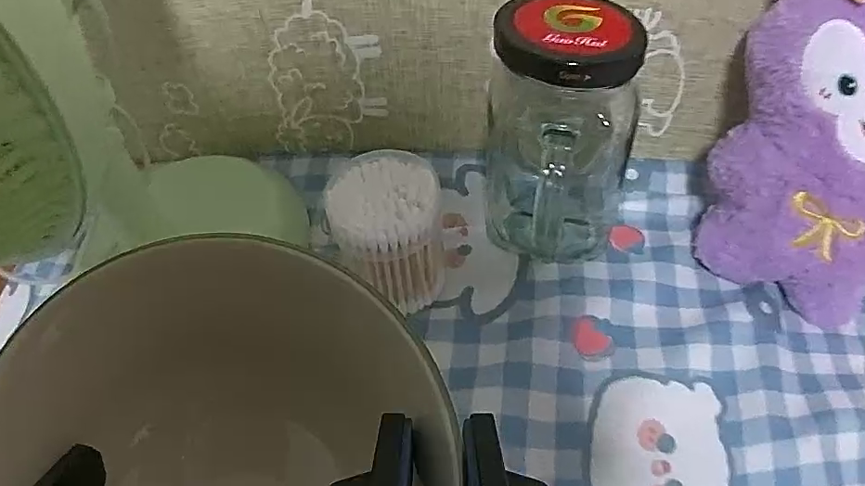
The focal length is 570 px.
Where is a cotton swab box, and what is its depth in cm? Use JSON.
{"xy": [382, 213], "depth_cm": 27.1}
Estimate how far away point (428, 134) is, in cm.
38.5
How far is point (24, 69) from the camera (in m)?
0.120
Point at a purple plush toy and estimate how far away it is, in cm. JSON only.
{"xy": [852, 129], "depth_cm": 22.3}
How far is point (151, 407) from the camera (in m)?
0.152
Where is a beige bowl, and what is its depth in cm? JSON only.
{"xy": [228, 372], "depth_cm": 15.5}
